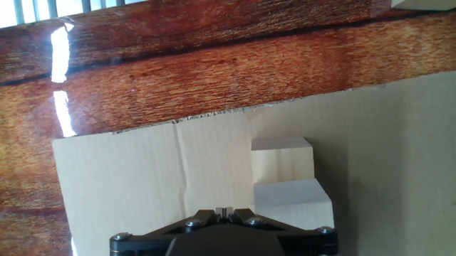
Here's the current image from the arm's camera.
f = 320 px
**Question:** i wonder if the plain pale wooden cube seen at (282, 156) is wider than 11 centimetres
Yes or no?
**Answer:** no

